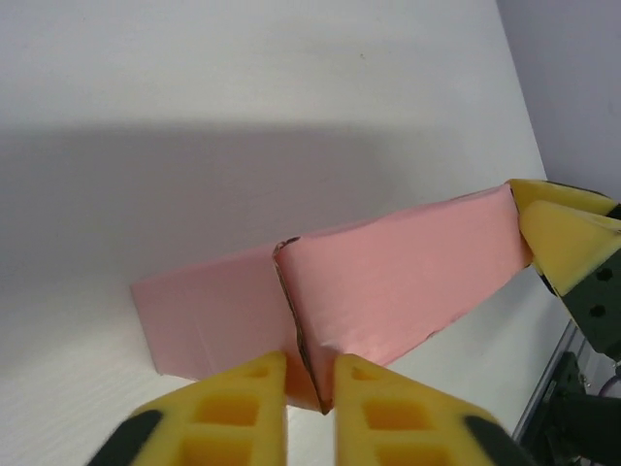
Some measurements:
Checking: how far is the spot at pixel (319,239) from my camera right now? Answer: I'd estimate 9.2 centimeters.
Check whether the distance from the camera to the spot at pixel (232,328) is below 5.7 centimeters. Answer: No.
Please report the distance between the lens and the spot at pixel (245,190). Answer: It's roughly 20.0 centimeters from the lens.
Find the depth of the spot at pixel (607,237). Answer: It's roughly 13.5 centimeters from the lens.
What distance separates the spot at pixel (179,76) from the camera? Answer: The spot at pixel (179,76) sits about 18.5 centimeters away.
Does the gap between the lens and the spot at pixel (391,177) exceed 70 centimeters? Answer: No.
